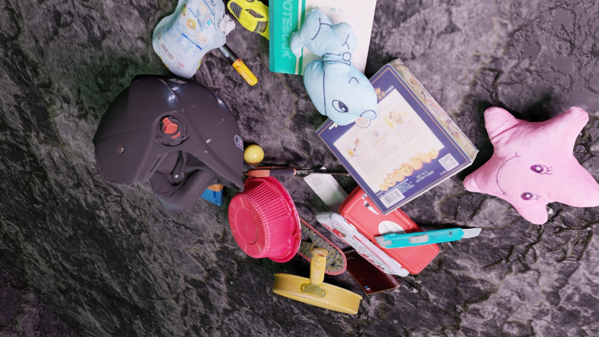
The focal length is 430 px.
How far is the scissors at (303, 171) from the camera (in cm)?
77.0
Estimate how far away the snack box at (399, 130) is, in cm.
65.8
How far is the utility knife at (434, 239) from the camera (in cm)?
73.9
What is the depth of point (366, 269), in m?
0.896
